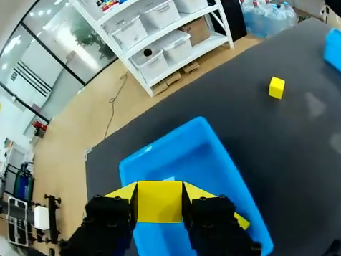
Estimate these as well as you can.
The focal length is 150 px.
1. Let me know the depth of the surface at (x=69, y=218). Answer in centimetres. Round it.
about 125cm
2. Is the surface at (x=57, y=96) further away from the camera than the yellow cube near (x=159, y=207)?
yep
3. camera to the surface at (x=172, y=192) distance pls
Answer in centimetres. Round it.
about 11cm
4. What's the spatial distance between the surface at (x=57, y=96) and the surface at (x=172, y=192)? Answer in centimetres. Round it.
about 384cm
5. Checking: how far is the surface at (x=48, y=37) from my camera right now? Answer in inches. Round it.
about 71in
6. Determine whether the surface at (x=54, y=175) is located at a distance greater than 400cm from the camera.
nope
